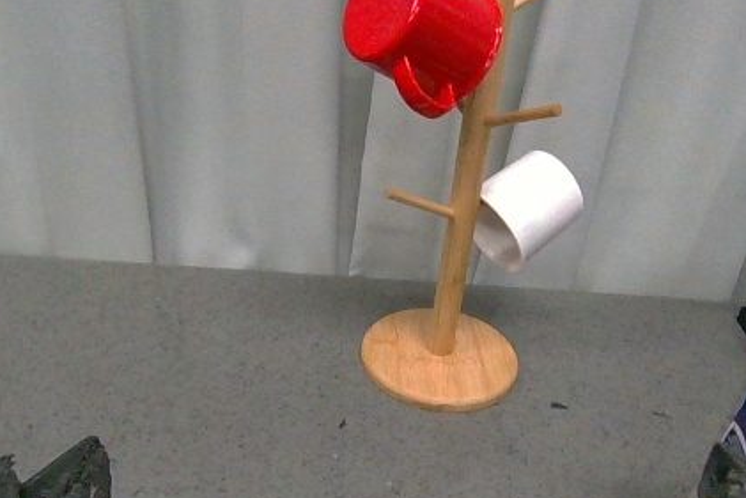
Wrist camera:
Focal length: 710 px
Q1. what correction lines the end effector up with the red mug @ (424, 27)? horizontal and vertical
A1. right by 4.1 cm; up by 1.9 cm

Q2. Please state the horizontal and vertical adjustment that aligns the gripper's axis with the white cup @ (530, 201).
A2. right by 13.3 cm; down by 10.5 cm

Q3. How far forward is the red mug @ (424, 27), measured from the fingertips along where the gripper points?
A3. about 34.3 cm

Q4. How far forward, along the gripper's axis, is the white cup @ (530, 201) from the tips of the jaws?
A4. about 41.1 cm

